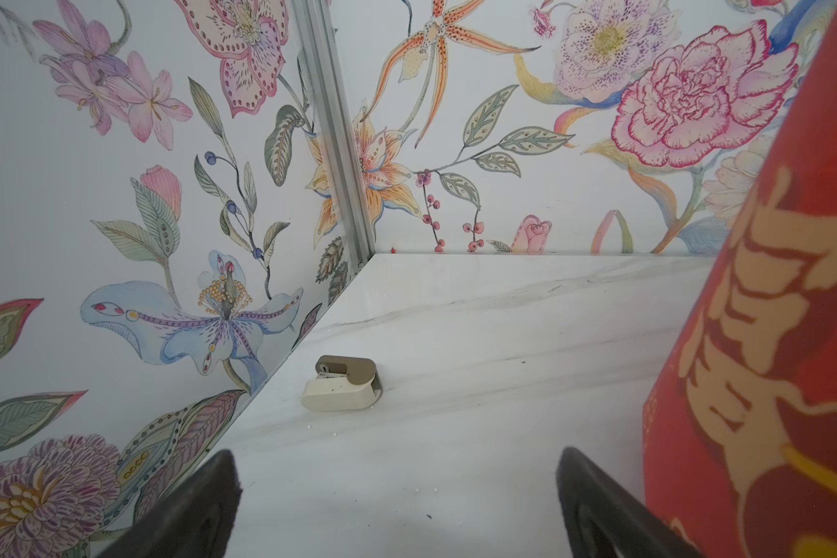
Question: How long does the small beige stapler measure from end to end?
Answer: 6.3 cm

